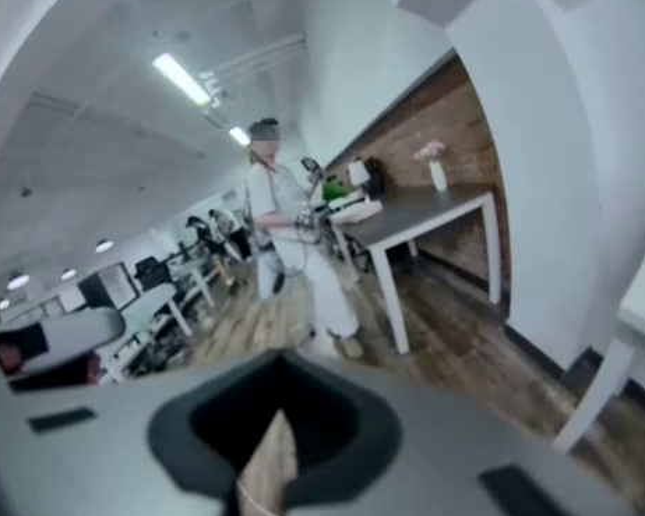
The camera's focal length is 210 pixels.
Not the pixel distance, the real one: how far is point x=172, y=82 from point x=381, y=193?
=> ~3.18 m
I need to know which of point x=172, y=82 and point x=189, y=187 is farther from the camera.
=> Point x=189, y=187
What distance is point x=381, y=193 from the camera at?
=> ~2.15 m
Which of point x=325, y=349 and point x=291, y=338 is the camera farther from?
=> Point x=291, y=338
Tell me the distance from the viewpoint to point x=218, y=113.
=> ~2.68 m
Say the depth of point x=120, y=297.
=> ~1.55 m
